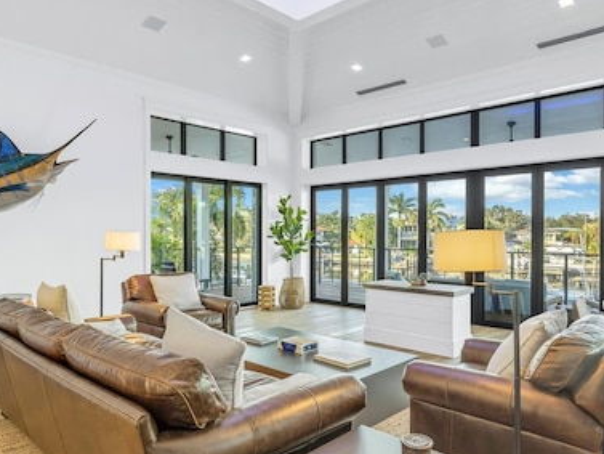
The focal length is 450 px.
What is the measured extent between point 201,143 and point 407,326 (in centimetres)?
464

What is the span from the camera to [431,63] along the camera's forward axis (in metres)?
6.65

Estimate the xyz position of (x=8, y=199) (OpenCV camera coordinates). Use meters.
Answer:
(-3.41, -0.31, 5.19)

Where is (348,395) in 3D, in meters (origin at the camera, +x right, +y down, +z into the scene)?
(0.22, 0.80, 2.09)

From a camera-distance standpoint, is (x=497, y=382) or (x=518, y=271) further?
(x=518, y=271)

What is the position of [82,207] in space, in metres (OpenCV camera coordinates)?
(-2.92, -0.24, 5.94)

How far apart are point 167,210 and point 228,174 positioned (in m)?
1.31

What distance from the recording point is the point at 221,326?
498 centimetres

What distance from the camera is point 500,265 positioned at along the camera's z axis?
210 cm

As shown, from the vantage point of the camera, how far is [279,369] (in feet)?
10.4

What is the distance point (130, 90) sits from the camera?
21.3 ft

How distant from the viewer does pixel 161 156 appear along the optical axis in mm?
6983

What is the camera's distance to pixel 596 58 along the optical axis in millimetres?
5694

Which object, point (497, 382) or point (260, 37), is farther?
point (260, 37)

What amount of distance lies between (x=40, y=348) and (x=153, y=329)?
2491 mm

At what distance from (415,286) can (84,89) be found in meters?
4.96

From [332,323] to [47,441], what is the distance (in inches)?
192

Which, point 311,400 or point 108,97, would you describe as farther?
point 108,97

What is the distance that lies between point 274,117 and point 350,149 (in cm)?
157

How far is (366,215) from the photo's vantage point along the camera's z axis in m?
8.27

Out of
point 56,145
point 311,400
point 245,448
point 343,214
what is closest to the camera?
point 245,448

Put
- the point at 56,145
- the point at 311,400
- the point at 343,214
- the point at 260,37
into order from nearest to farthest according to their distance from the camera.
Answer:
the point at 311,400, the point at 56,145, the point at 260,37, the point at 343,214

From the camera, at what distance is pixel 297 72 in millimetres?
7745
